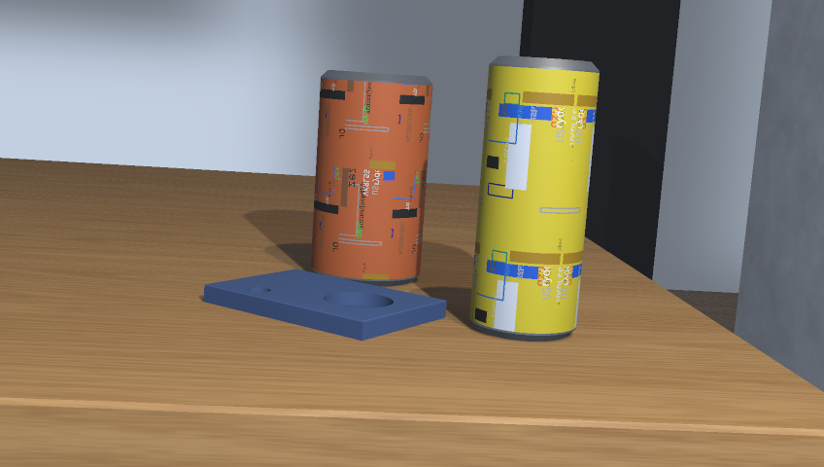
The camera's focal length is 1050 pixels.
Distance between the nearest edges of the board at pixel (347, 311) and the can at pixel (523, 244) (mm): 15
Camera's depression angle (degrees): 9
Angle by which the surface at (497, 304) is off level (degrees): 90
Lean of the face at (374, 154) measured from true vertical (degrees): 0
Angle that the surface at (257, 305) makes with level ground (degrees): 90
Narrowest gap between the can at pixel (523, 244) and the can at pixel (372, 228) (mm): 80
